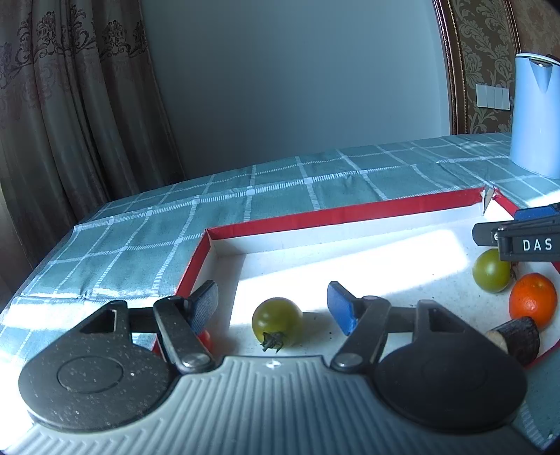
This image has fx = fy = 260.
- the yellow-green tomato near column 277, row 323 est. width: 1.3in
